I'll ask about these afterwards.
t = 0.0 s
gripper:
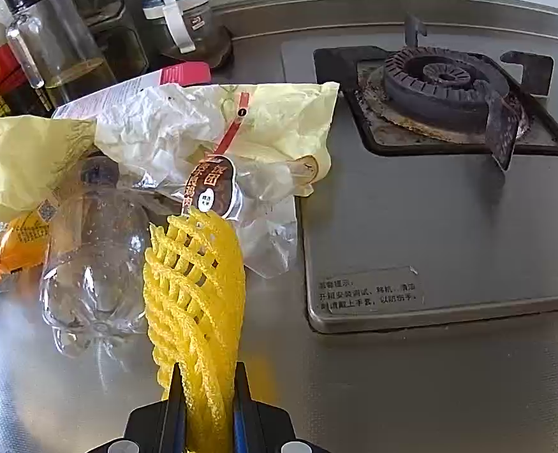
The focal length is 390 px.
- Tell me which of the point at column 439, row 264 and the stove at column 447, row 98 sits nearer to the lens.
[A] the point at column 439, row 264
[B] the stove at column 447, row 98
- A
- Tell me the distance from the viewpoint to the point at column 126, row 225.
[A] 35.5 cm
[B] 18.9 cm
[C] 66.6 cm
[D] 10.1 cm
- B
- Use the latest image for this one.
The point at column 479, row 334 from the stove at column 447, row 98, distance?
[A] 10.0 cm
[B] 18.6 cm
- B
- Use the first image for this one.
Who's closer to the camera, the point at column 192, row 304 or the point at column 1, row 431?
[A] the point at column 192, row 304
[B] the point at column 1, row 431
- A
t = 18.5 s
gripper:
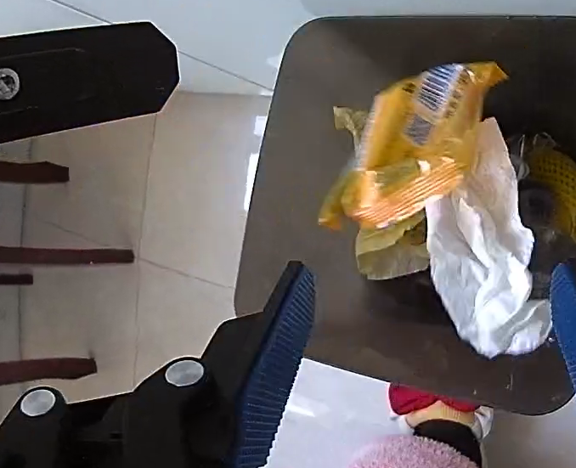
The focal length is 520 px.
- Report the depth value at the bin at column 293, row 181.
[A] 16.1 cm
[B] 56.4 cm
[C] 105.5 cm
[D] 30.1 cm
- D
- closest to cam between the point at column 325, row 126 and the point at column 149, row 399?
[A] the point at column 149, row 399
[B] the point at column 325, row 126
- A
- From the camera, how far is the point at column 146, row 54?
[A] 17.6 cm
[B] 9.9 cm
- B
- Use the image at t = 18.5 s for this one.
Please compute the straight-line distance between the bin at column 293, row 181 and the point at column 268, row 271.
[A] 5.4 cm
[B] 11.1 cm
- A
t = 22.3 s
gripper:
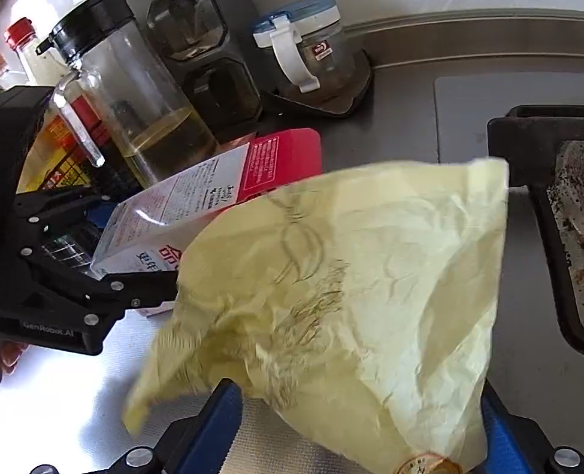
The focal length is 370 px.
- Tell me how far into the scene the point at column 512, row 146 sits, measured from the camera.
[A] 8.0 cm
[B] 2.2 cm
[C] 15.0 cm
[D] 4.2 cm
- C
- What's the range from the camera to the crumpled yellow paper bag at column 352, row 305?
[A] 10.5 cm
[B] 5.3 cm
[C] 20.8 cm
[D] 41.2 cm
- A
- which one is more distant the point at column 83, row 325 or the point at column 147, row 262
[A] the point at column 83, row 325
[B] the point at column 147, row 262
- B
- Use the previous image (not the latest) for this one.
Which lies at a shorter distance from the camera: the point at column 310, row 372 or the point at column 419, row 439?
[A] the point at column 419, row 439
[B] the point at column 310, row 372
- A
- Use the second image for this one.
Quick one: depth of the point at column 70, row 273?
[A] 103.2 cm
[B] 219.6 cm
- A
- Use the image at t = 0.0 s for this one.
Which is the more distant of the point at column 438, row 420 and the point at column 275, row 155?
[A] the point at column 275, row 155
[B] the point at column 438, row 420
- A
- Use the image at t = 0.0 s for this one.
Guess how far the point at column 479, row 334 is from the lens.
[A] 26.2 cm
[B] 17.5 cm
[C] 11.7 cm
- B
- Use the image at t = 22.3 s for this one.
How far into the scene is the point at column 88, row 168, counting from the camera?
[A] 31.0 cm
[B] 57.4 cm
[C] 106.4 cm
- A
